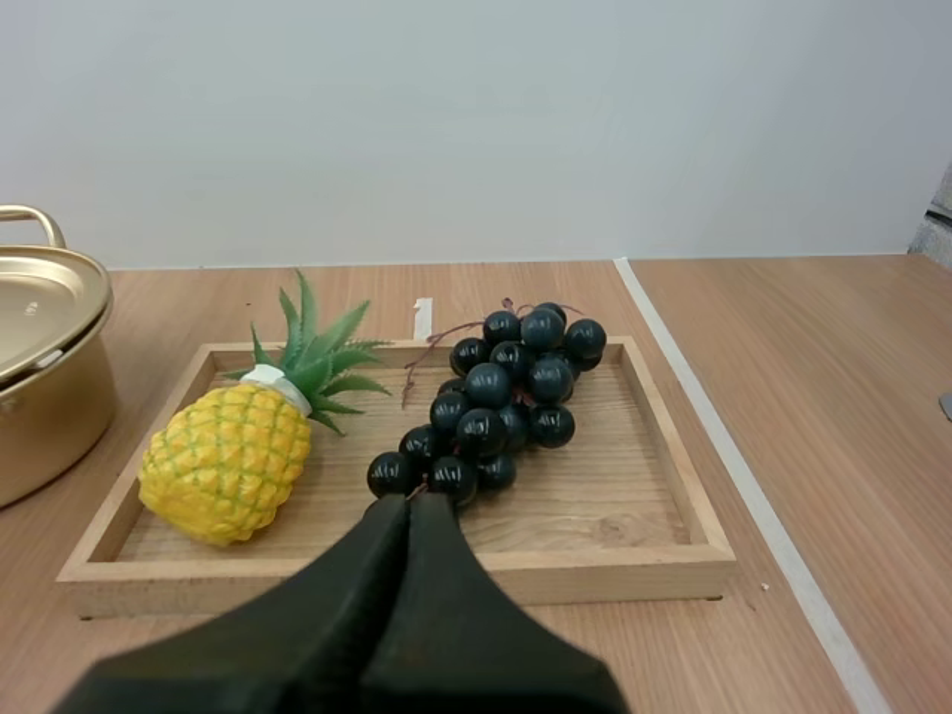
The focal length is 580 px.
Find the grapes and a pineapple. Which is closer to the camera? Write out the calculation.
Grapes: at (494, 403), depth ≈ 26.2 cm
Pineapple: at (231, 460), depth ≈ 21.9 cm
Depths: 21.9 < 26.2
Answer: pineapple
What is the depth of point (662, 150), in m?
0.441
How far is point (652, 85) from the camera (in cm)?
41.2
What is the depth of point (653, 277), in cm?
46.7
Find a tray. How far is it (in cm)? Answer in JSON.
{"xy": [595, 577], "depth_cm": 22.7}
